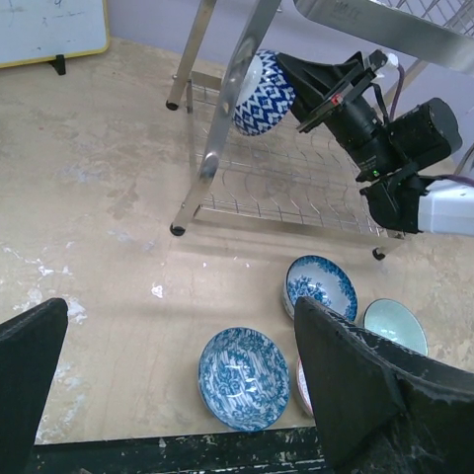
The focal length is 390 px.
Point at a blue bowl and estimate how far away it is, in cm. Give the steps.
Location: (268, 96)
Endpoints: (250, 136), (278, 66)
Apparent size = √((278 - 250)² + (136 - 66)²) = 75 px
Physical size ≈ 9.2 cm
Depth = focal length × physical size / apparent size = 390 × 9.2 / 75 = 47.8 cm
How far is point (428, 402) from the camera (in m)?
0.060
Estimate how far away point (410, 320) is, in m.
0.587
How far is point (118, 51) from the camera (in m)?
0.726
